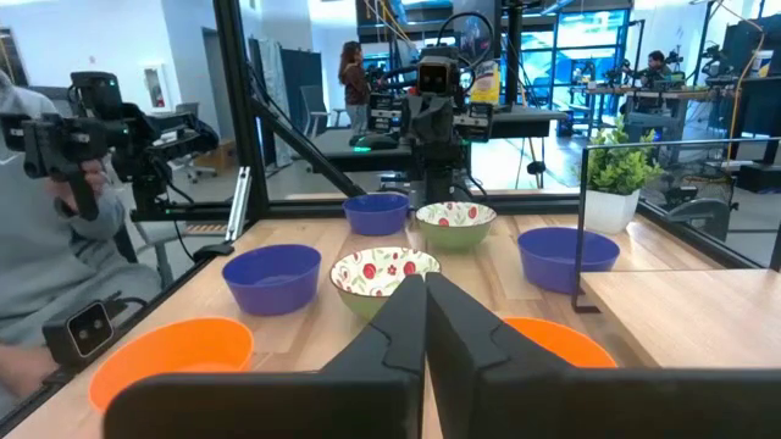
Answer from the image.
Question: As seen in the photo, which lies farther from the camera: the orange bowl located at (199, 345) or the blue mini bowl located at (364, 212)?
Answer: The blue mini bowl.

Question: I need the width of the blue mini bowl located at (364, 212).
Answer: About 10 cm.

